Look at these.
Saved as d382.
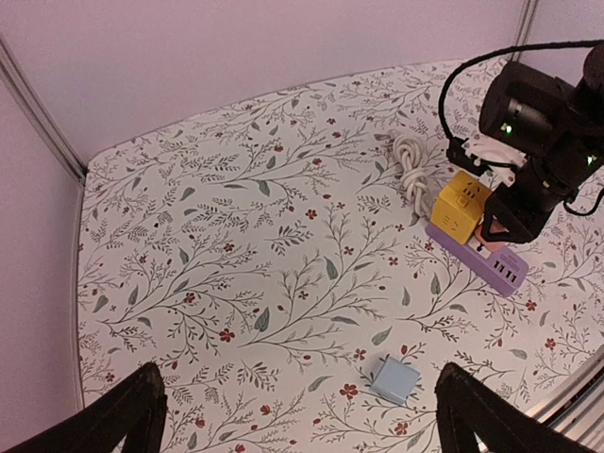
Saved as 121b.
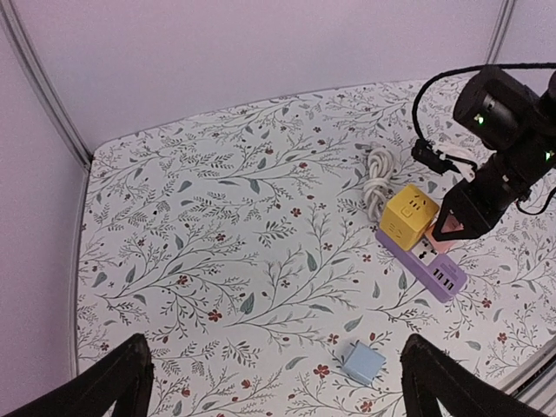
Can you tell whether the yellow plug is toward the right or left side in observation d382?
right
